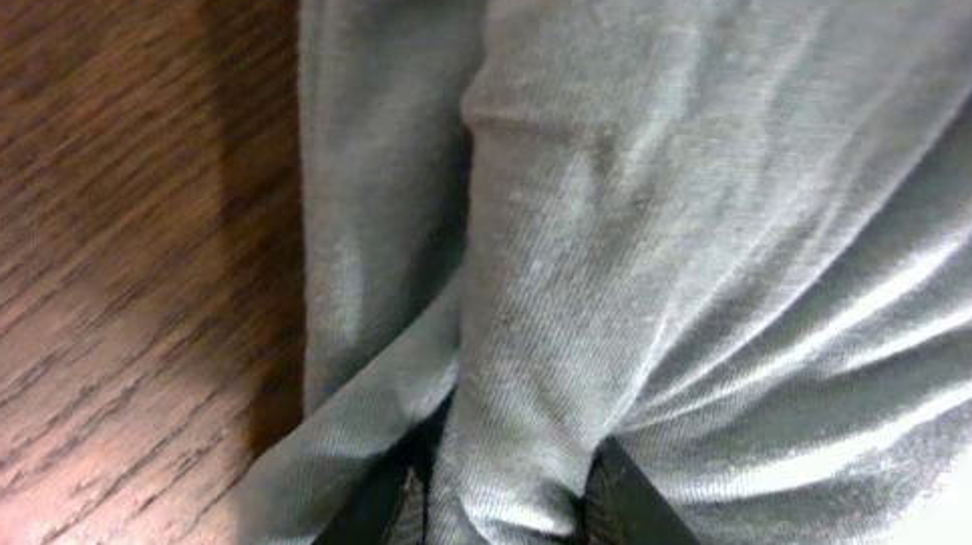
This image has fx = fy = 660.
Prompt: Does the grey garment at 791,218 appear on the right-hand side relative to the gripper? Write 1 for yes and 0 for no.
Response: 1

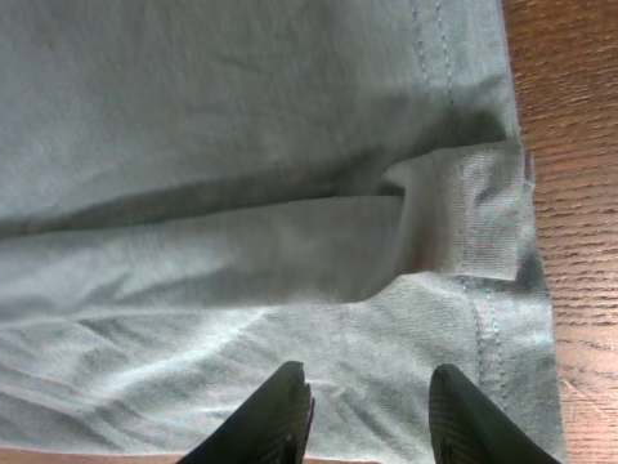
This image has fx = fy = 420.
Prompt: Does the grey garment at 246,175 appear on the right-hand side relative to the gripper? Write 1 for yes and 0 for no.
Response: 0

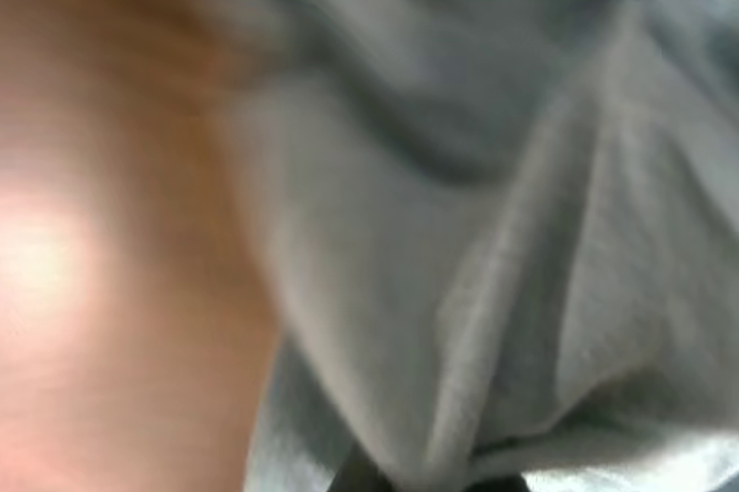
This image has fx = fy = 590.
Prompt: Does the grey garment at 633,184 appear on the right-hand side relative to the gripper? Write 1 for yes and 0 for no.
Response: 1

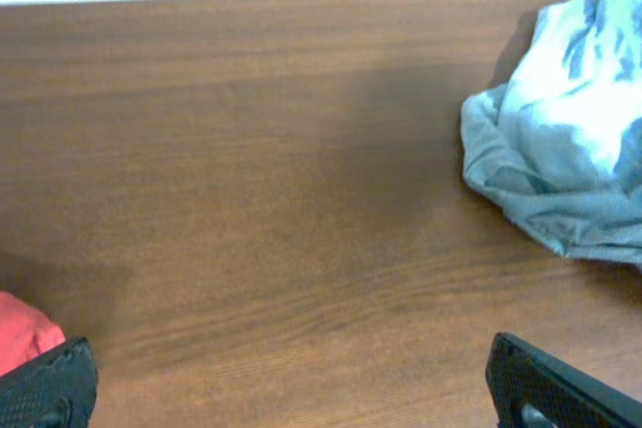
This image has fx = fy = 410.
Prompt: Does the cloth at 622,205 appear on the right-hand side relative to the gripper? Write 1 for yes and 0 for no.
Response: 1

